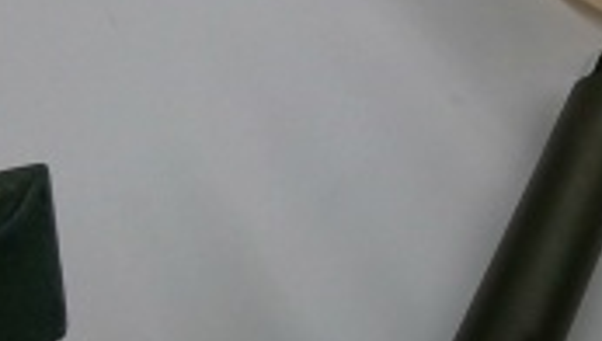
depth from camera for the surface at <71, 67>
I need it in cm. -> Somewhere near 19.3 cm.
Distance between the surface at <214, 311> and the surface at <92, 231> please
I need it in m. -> About 0.034 m apart.
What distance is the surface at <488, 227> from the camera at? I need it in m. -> I'd estimate 0.163 m.
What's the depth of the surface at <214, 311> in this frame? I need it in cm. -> It's about 15.7 cm away.
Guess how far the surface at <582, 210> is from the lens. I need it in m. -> Around 0.144 m.
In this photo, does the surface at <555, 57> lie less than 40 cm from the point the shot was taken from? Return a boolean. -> true
